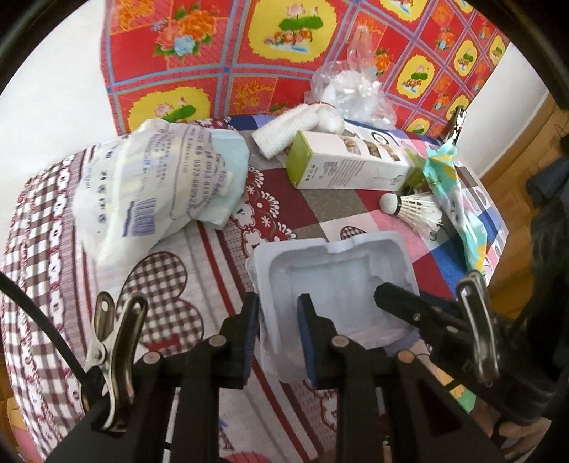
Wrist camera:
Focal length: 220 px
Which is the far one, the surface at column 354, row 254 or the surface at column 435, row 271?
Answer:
the surface at column 435, row 271
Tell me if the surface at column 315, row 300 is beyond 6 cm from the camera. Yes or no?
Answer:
yes
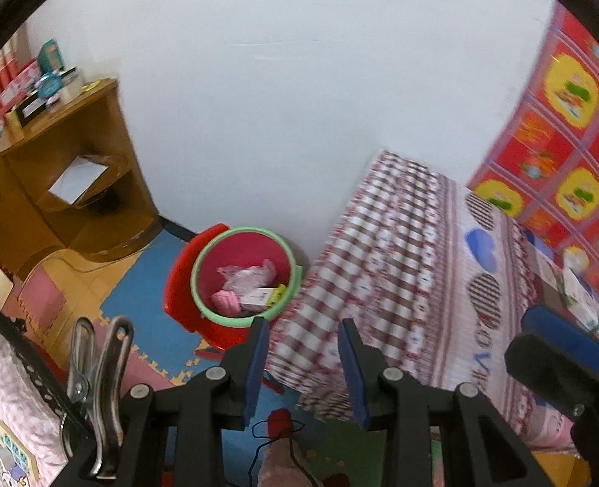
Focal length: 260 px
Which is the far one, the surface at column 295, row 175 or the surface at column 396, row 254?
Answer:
the surface at column 295, row 175
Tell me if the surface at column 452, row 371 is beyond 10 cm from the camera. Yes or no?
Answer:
yes
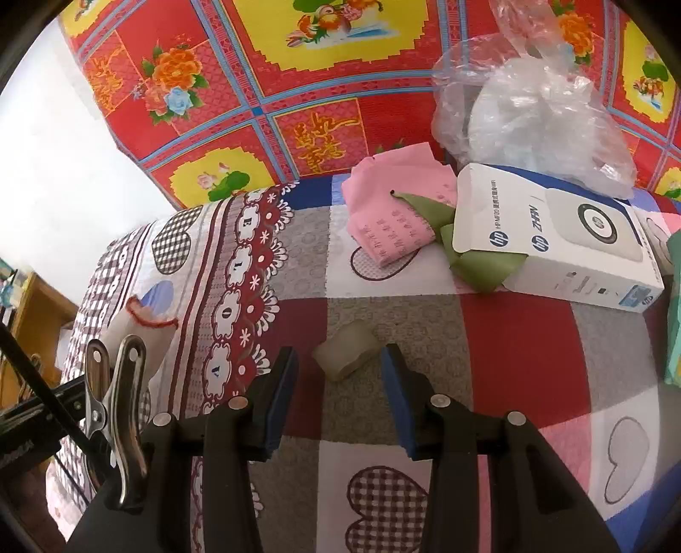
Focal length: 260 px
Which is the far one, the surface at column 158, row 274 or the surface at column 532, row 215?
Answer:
the surface at column 158, row 274
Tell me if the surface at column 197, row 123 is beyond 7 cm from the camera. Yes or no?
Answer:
yes
